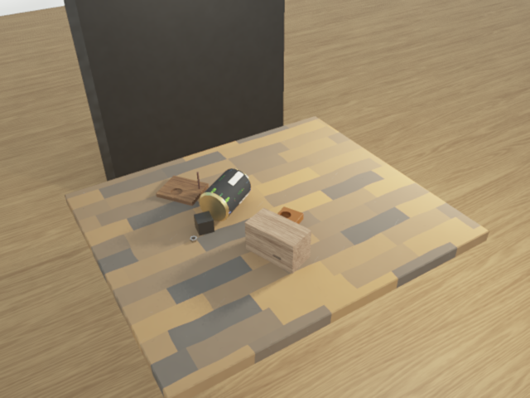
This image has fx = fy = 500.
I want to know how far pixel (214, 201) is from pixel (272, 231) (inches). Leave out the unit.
6.5
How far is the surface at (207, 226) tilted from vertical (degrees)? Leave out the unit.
0
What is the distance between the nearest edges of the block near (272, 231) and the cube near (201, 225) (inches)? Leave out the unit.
3.4
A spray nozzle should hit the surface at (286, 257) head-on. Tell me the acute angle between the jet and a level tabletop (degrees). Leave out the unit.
0
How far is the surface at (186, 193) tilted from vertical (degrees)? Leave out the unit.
89
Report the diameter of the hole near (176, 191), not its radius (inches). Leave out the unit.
1.1
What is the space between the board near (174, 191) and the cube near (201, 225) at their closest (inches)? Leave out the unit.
2.9
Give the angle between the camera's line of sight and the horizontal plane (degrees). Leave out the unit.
37
